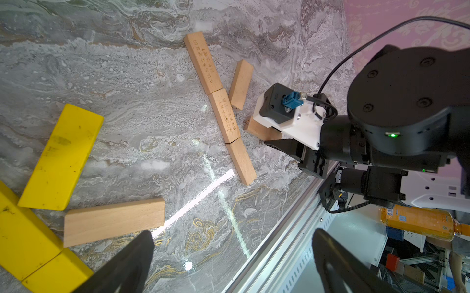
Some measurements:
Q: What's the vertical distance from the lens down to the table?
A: The camera is at 227 mm.
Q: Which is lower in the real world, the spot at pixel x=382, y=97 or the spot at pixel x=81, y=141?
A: The spot at pixel x=81, y=141 is lower.
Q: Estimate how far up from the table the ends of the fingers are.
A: The drop is 150 mm.
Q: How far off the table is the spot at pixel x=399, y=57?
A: It's 195 mm up.
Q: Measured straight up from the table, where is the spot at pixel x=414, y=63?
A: It's 202 mm up.
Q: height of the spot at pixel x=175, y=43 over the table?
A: It's 0 mm up.
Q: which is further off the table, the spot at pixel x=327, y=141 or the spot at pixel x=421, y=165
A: It's the spot at pixel x=421, y=165.
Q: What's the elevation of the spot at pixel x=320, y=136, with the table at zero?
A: Its height is 114 mm.
